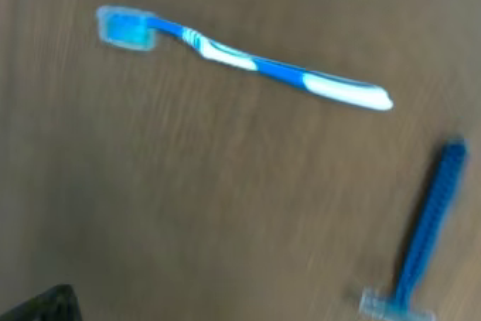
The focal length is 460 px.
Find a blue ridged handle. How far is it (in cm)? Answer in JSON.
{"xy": [451, 164], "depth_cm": 26.0}
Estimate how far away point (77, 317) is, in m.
0.10
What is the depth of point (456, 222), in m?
0.27
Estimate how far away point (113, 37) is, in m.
0.30
